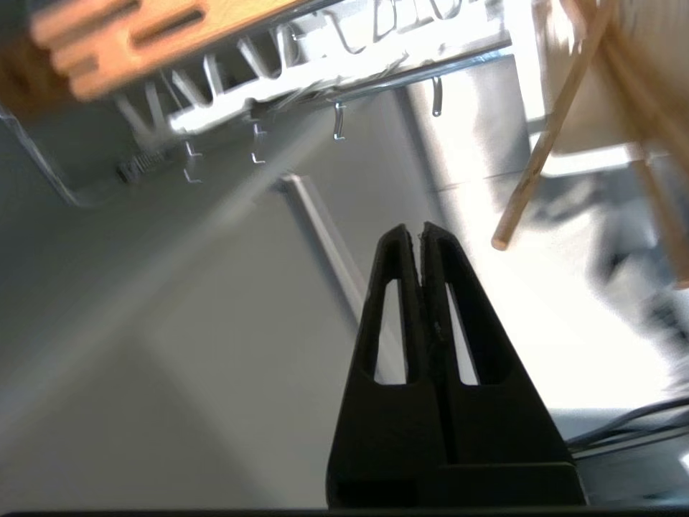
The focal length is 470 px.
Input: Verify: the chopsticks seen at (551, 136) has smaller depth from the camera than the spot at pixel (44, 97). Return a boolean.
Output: True
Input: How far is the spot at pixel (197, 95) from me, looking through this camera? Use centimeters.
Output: 38.3 centimeters.
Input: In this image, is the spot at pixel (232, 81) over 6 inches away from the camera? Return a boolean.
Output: True
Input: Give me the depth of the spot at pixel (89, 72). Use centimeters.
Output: 31.7 centimeters.
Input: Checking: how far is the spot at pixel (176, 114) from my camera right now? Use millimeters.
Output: 404 millimeters.
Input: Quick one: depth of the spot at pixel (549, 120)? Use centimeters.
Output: 21.7 centimeters.
